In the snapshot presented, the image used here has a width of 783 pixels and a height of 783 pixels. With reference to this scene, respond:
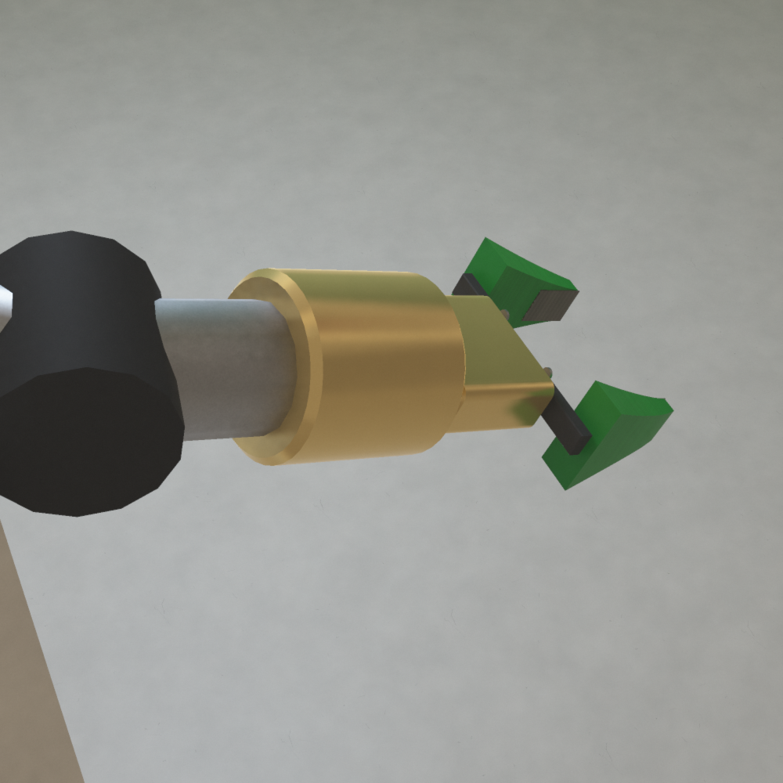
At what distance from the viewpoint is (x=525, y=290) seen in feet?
1.942

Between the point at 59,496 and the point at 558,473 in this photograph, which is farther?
the point at 558,473

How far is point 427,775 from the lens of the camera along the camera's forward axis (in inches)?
52.39

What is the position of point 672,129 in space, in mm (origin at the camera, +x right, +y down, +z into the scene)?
(437, -407, 2144)

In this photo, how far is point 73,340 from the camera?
0.407m

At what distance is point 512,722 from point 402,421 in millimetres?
945

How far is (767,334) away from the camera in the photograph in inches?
70.43

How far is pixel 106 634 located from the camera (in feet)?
4.789

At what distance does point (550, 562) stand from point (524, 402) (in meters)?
1.012

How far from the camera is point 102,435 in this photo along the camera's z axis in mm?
418

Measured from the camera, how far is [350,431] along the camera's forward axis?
478mm

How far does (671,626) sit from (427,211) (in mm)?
785

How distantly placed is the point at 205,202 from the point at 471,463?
65.0cm

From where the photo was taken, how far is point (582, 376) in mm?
1738

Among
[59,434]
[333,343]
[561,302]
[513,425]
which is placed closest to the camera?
[59,434]

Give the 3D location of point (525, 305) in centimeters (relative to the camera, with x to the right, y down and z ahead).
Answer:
(5.8, -3.7, 60.0)

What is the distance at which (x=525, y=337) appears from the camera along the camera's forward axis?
179.3cm

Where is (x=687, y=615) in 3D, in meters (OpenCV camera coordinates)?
(0.313, 0.237, 1.464)

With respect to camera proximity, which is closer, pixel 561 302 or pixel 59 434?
pixel 59 434

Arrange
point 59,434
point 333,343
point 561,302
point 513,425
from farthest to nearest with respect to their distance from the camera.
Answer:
point 561,302, point 513,425, point 333,343, point 59,434

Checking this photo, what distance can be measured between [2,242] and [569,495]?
2.978ft

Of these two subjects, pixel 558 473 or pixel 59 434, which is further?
pixel 558 473

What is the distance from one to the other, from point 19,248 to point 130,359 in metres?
0.065
